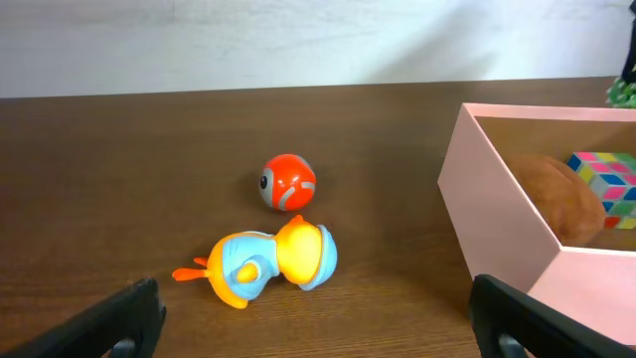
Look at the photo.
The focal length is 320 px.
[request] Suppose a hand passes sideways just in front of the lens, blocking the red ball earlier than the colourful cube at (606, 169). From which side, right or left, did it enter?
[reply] left
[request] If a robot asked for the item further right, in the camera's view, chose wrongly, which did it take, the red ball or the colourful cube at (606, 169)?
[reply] the red ball
